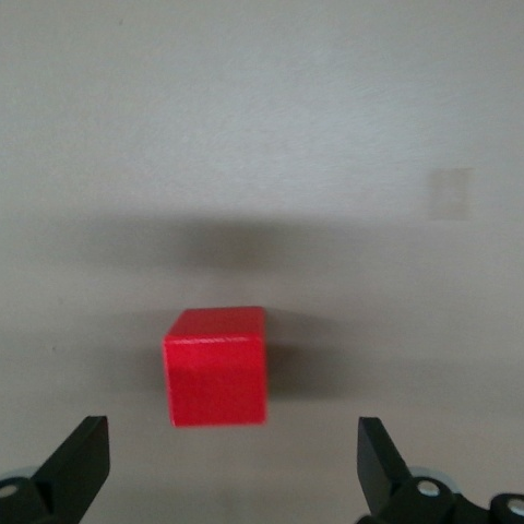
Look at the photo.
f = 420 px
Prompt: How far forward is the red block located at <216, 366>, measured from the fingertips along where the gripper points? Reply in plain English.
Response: In the pointing direction, the distance still to close between the jaws and the red block located at <216, 366> is 3.7cm.

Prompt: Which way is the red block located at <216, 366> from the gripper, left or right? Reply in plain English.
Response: Relative to the end effector, the red block located at <216, 366> falls on the left.

